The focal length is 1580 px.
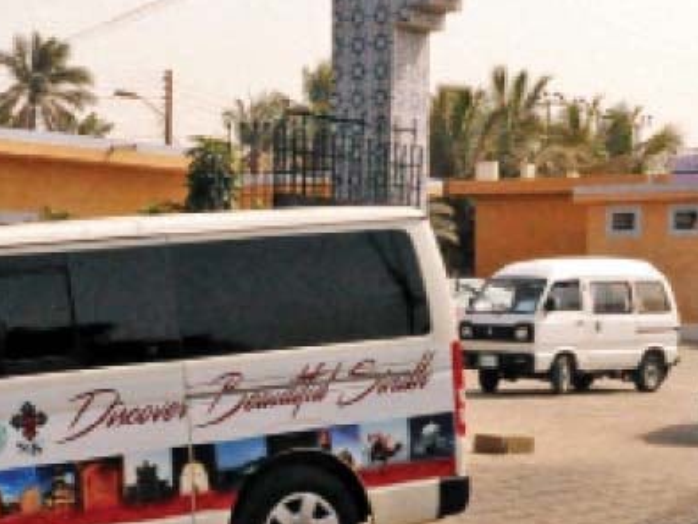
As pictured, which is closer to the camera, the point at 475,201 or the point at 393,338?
the point at 393,338

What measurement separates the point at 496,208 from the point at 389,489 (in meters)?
35.9

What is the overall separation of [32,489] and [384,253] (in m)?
2.59

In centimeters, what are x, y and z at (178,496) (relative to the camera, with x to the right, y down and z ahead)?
(-96, 132, 890)

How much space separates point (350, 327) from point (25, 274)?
2019 mm

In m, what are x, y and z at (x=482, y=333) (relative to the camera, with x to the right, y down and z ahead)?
(2.04, 1.09, 24.52)

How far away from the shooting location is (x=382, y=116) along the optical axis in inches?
582

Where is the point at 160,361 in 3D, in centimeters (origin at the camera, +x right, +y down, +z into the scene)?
(-106, 56, 891)

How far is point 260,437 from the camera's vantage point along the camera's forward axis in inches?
360

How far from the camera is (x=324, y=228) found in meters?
9.48

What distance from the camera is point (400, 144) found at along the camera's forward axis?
1478cm

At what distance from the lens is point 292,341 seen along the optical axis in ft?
30.6

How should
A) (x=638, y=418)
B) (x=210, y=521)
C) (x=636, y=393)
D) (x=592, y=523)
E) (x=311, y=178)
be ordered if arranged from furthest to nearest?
(x=636, y=393) → (x=638, y=418) → (x=311, y=178) → (x=592, y=523) → (x=210, y=521)

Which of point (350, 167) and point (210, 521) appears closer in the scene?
point (210, 521)

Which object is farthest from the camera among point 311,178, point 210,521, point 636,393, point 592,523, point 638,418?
point 636,393

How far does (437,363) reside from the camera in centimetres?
971

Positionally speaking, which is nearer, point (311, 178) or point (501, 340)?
point (311, 178)

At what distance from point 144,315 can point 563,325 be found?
53.6ft

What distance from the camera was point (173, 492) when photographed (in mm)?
8883

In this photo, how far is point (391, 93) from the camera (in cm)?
1471

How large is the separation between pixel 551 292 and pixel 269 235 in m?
15.8

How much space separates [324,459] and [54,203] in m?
25.1

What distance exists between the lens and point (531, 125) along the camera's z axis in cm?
4906
